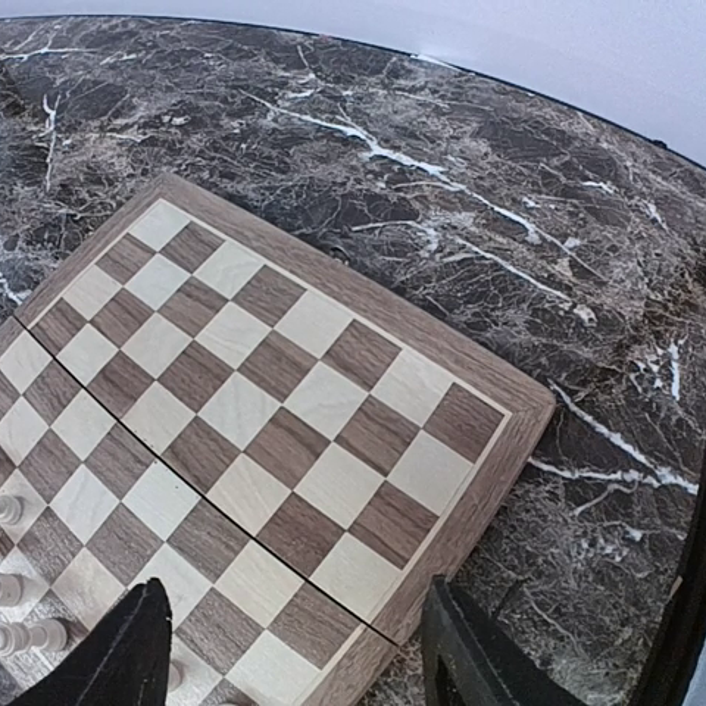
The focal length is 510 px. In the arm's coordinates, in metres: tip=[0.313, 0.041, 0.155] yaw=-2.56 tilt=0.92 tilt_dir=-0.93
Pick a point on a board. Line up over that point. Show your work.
Board: pixel (216, 415)
Spot straight below the gripper: (316, 600)
Error right in the image ≈ -0.049 m
Error up in the image ≈ 0.088 m
Image right, in the arm's axes = (cos(yaw), sin(yaw)) = (cos(-2.56), sin(-2.56)) = (-0.836, -0.549)
Image up, in the arm's axes = (-sin(yaw), cos(yaw)) = (0.549, -0.836)
Move = error right × image right + error up × image up = -0.049 × (-0.836, -0.549) + 0.088 × (0.549, -0.836) = (0.089, -0.047) m
Goal = tip + move = (0.313, 0.041) + (0.089, -0.047) = (0.402, -0.006) m
Length of the move = √(0.089² + (-0.047)²) = 0.101 m
Lined up before moving (within 0.02 m)? 0.101 ≥ 0.02, so no
